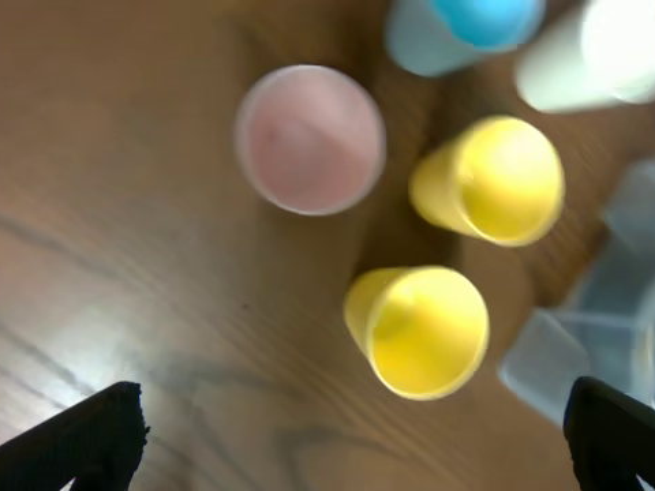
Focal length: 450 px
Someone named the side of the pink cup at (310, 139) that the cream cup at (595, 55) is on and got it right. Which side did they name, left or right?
Right.
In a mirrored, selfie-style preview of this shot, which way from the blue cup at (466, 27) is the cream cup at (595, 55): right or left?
Left.
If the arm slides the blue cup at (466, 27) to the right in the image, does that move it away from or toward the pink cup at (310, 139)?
Away from.
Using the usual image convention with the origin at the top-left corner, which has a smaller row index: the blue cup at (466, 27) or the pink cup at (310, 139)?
The blue cup.
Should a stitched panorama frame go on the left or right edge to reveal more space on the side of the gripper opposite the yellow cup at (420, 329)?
Left.
